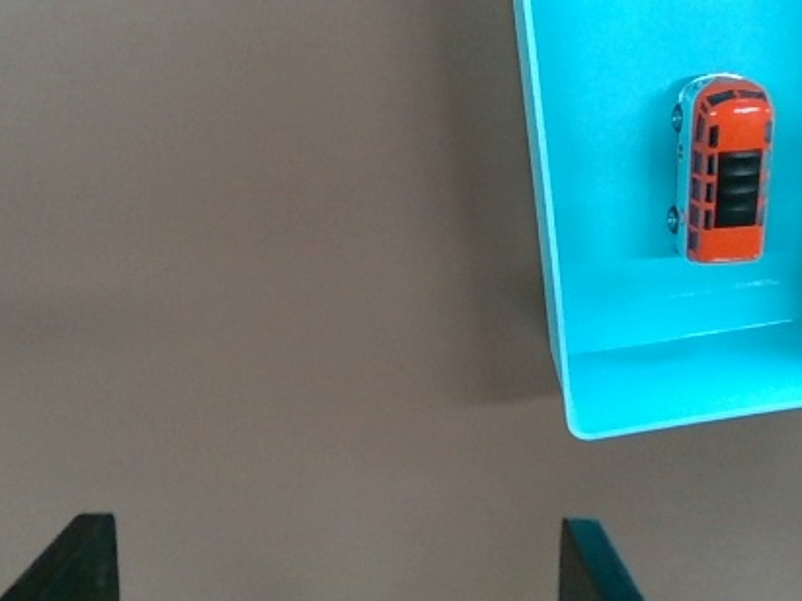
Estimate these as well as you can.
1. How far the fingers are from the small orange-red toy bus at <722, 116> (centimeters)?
about 40 cm
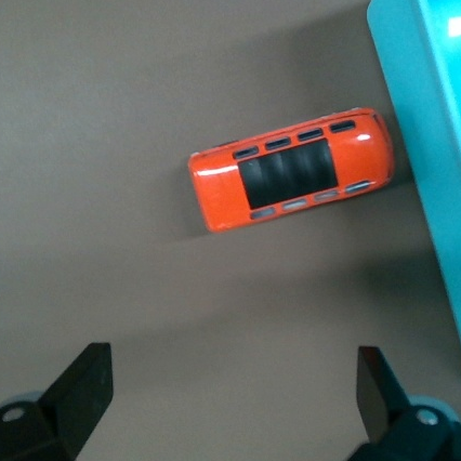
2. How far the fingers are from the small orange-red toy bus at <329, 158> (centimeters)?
about 12 cm
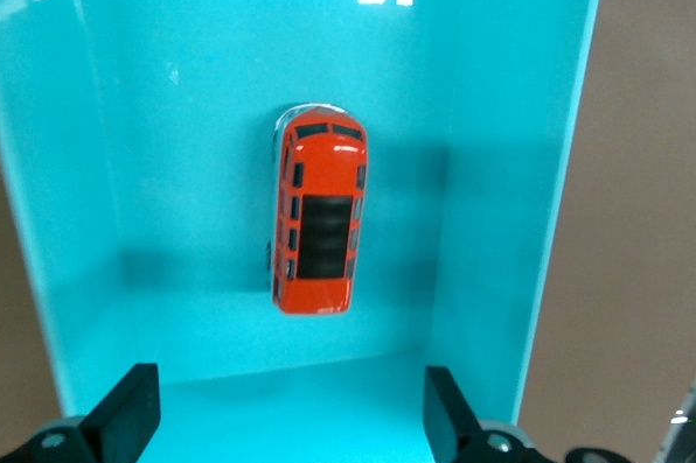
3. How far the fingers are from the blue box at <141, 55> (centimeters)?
about 19 cm
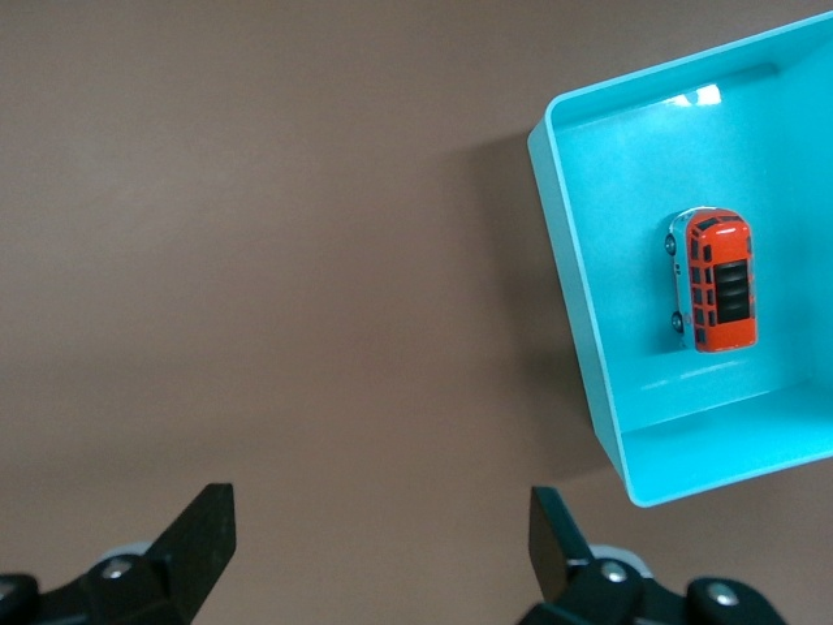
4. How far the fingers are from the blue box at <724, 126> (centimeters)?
about 45 cm
